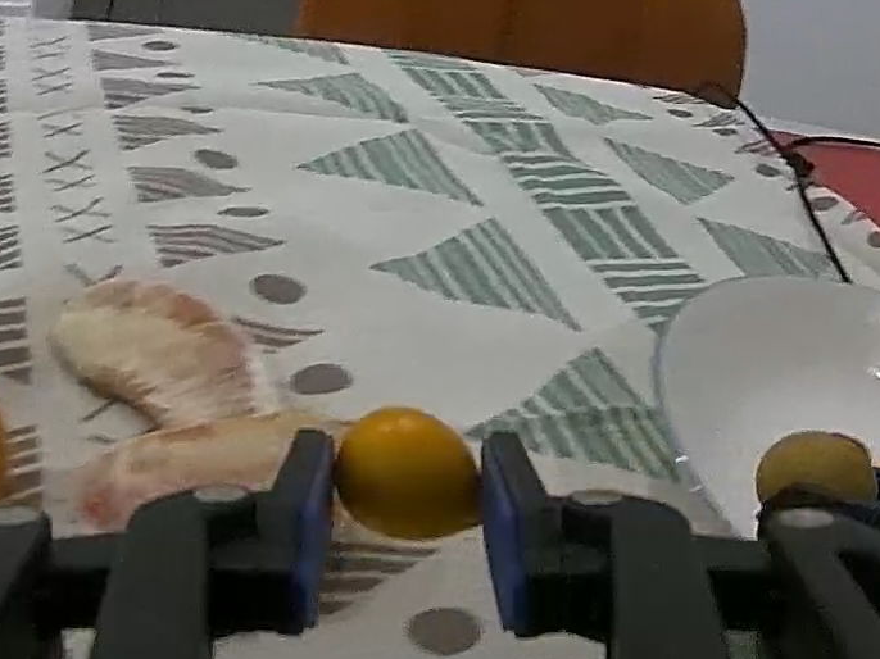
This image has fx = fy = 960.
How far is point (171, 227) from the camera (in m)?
0.33
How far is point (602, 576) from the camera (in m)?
0.10
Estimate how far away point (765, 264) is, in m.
0.43
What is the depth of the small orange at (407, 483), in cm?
14.5
